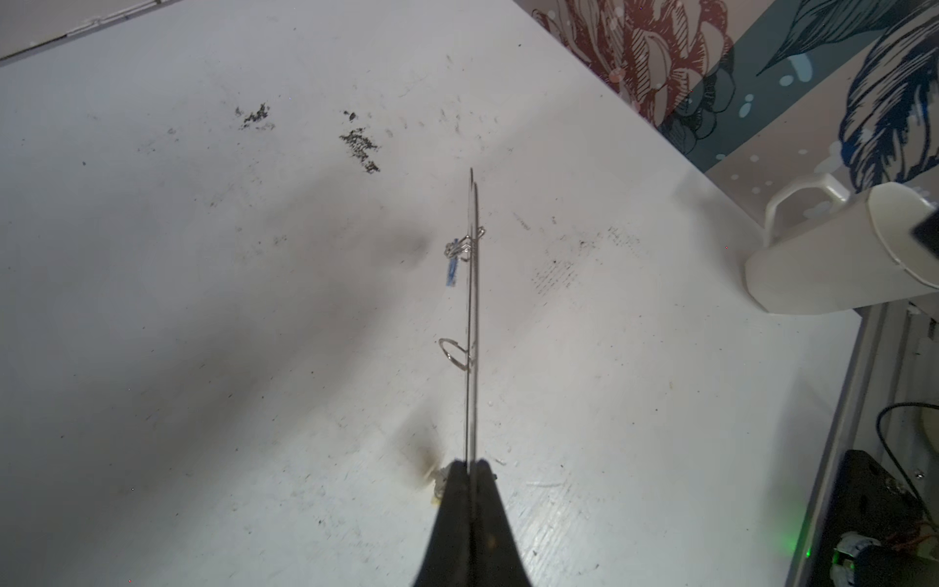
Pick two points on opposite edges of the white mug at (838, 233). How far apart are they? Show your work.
Actual size ≈ 10.7 cm
Endpoints: (833, 177), (845, 308)
Apparent size = sqrt((845 - 833)^2 + (308 - 177)^2) = 132 px
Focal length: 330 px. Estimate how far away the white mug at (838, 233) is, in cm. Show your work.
Depth = focal length * actual size / apparent size = 330 * 10.7 / 132 = 26.7 cm
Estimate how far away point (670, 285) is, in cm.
32.5
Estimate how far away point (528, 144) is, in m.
0.345
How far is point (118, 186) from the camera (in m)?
0.249
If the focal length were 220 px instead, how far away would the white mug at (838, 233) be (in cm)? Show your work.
Depth = focal length * actual size / apparent size = 220 * 10.7 / 132 = 17.8 cm
